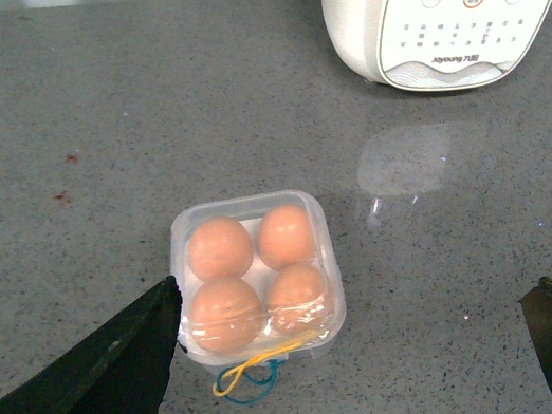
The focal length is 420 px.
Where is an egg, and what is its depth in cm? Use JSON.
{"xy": [220, 245], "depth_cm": 26.0}
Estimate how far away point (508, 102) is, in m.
0.448
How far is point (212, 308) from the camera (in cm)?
23.3
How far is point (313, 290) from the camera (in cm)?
24.0
